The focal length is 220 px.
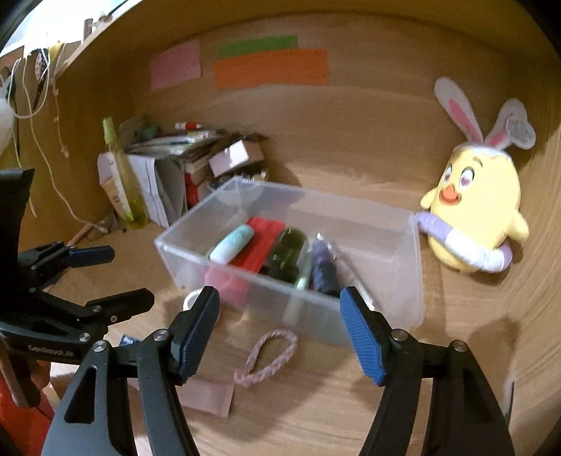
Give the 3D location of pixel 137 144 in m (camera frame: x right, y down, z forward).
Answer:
(-0.283, -0.168, 0.354)

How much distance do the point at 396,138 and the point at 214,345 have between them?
0.382 meters

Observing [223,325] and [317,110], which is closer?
[223,325]

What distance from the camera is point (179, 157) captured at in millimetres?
325

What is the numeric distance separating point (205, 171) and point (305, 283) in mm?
266

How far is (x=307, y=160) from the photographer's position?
1.260 ft

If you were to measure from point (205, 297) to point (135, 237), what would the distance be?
0.338 meters

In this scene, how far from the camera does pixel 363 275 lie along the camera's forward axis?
0.264 metres

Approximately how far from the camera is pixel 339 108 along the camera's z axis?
1.024 feet

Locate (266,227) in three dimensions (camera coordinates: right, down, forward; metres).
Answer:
(-0.019, -0.001, 0.303)

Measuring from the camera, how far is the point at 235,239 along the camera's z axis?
0.842ft

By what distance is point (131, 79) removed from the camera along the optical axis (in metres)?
0.369

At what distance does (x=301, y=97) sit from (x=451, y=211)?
284 millimetres

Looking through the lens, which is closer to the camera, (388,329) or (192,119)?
(388,329)

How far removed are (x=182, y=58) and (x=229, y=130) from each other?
0.198m

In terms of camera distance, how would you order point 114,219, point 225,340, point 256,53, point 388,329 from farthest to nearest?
point 114,219
point 256,53
point 225,340
point 388,329

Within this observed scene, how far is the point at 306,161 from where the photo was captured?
1.265 ft

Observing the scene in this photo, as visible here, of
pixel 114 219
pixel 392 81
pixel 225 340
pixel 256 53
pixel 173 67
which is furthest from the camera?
pixel 114 219

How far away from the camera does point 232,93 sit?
351 mm

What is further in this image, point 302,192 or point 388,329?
point 302,192

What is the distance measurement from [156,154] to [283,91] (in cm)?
23.3

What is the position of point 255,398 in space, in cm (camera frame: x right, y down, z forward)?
(-2.2, 14.8, 15.2)

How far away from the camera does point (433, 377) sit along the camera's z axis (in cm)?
5.7
